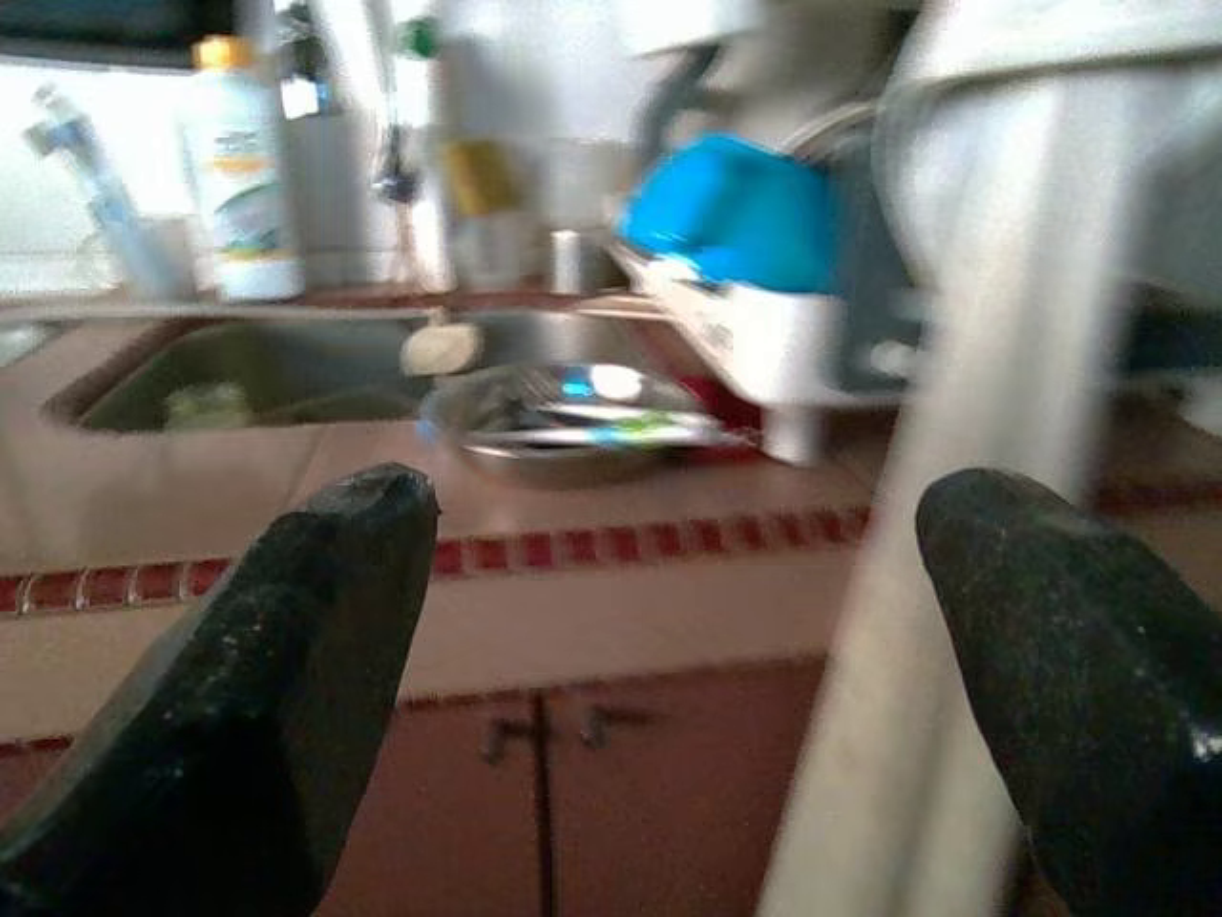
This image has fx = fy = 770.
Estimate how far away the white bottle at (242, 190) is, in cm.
65.6
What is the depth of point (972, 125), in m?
0.288
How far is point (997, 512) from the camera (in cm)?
8.4
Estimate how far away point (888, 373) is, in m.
0.354
